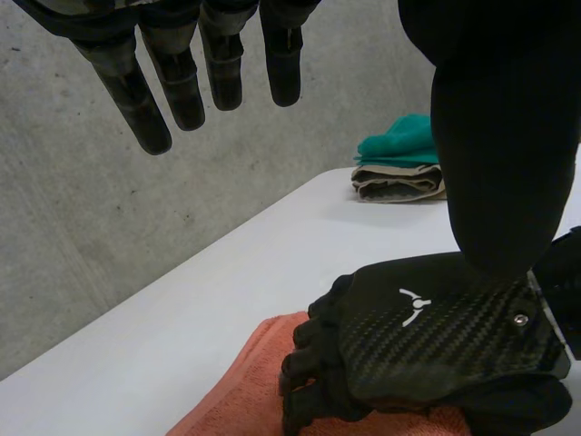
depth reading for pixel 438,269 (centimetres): 18.7
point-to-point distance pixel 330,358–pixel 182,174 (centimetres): 59.5
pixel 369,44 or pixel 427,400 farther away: pixel 369,44
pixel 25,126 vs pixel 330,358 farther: pixel 25,126
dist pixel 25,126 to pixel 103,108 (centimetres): 11.9
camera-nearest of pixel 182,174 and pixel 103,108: pixel 103,108
